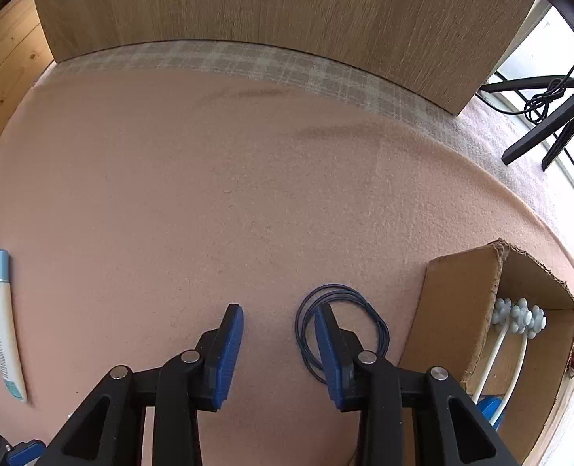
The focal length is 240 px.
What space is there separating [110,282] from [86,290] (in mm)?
24

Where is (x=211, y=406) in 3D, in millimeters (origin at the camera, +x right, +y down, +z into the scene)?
(-23, 53, 59)

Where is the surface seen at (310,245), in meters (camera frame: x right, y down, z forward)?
(0.013, 0.007, 0.138)

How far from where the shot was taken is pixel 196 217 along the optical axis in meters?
0.136

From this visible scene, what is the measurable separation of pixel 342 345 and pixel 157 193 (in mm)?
134

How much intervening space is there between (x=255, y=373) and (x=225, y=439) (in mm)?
54

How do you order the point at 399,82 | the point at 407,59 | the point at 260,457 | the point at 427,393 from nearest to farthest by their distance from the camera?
the point at 427,393 → the point at 260,457 → the point at 407,59 → the point at 399,82

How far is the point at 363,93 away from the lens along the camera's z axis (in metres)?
0.172

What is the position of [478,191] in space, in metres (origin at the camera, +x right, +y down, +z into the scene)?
(0.163, -0.038, 0.159)

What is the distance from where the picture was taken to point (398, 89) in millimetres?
179

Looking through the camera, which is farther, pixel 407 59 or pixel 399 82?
pixel 399 82

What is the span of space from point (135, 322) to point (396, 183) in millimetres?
190

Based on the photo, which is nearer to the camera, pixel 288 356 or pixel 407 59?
pixel 288 356

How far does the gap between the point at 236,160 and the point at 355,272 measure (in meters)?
0.099

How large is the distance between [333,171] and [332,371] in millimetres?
116

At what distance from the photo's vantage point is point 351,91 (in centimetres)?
17.1

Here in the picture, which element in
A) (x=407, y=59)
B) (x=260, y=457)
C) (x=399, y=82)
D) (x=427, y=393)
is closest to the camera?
(x=427, y=393)

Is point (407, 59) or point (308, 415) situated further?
point (407, 59)

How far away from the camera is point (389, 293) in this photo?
0.135 meters

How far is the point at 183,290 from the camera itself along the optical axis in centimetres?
12.6

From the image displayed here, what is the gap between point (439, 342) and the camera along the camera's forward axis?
96 mm

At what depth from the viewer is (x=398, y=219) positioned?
14.6 centimetres

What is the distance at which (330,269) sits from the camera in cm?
13.6
